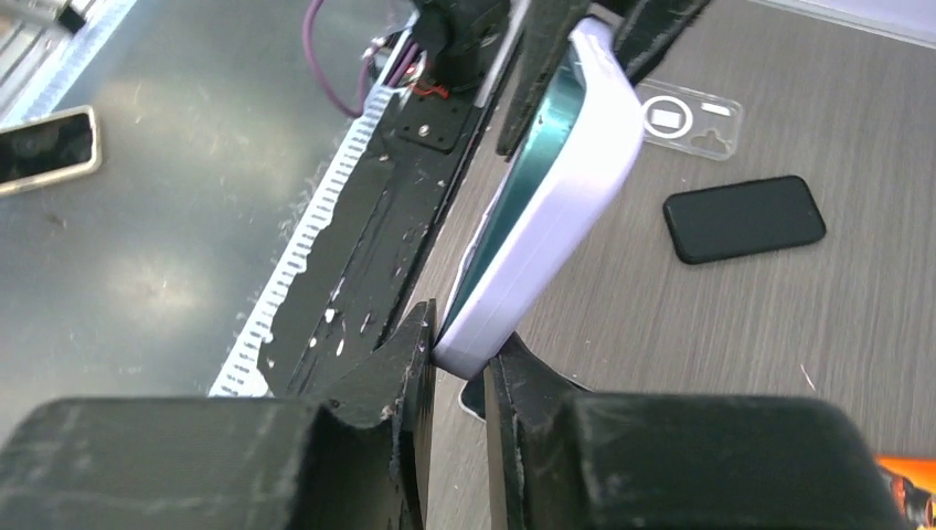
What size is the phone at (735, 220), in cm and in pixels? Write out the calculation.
True span ~ 15.4 cm
Edge pixels: (670, 232), (816, 206)
Span in the image = sqrt((816 - 670)**2 + (232 - 206)**2) = 148 px
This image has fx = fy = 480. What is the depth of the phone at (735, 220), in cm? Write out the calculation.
Distance = focal length * true span / span in the image = 480 * 15.4 / 148 = 49.9 cm
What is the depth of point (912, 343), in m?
0.445
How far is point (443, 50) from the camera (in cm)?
45.6
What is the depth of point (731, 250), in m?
0.467
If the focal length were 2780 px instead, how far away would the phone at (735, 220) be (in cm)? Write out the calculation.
Distance = focal length * true span / span in the image = 2780 * 15.4 / 148 = 289.3 cm
